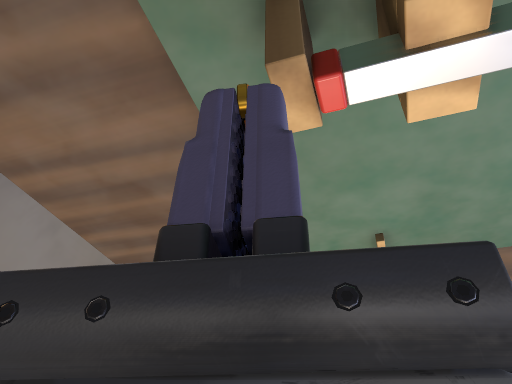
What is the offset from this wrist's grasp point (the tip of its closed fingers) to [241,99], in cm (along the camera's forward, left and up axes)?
(-1.5, 0.3, 0.7)

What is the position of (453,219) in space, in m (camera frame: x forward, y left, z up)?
(0.367, -0.190, -0.026)

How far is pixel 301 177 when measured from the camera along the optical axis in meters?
0.32

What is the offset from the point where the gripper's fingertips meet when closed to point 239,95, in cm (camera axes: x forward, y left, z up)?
(-1.5, 0.3, 0.9)

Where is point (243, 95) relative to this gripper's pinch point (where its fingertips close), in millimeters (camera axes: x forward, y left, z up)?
(-15, 2, 9)

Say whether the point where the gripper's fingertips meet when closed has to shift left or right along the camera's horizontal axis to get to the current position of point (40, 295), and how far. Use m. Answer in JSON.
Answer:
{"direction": "left", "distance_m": 0.038}

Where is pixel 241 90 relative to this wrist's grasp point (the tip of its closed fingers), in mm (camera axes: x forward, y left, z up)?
(-14, 3, 10)

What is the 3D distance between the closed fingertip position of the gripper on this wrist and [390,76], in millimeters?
68

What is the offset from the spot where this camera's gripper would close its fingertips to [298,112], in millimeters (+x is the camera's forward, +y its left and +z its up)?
(45, -21, 16)

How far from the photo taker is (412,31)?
14.4cm

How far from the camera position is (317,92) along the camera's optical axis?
0.16m

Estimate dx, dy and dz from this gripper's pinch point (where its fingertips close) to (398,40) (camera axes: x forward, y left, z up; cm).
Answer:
(2.7, -6.0, 4.2)

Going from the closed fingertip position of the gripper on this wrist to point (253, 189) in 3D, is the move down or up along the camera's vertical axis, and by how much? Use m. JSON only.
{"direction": "down", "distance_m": 0.020}

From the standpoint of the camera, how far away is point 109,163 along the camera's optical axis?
1.095 feet

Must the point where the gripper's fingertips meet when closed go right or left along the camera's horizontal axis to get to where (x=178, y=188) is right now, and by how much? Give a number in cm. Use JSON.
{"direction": "left", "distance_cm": 1.7}

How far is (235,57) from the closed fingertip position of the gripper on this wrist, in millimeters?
125

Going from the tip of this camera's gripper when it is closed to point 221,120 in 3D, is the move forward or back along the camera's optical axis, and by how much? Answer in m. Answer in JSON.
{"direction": "back", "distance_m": 0.024}
